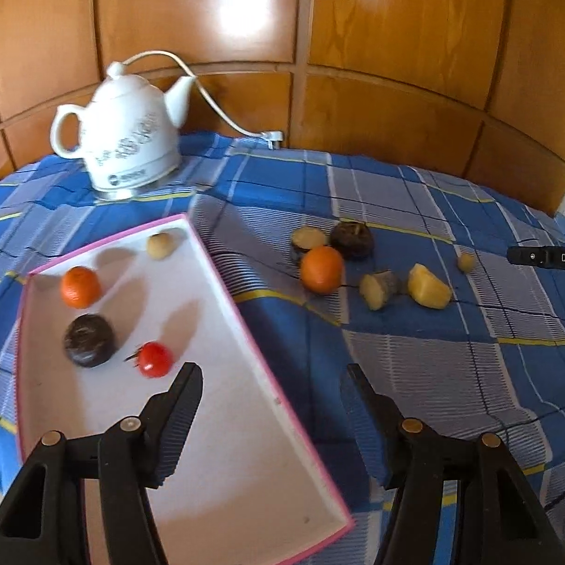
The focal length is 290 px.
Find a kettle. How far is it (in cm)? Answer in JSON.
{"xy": [128, 125], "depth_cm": 28.8}
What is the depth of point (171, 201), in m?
0.34
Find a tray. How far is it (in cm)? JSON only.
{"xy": [250, 498], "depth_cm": 14.3}
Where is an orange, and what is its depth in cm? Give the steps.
Position in the image: (322, 265)
Edge pixels: (317, 293), (325, 245)
Span in the image = sqrt((325 - 317)**2 + (293 - 245)**2) = 49 px
Real span ~ 4.2 cm
Distance from the camera = focal length * real span / span in the image = 290 * 4.2 / 49 = 24.9 cm
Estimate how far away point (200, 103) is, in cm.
43.5
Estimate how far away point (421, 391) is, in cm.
19.5
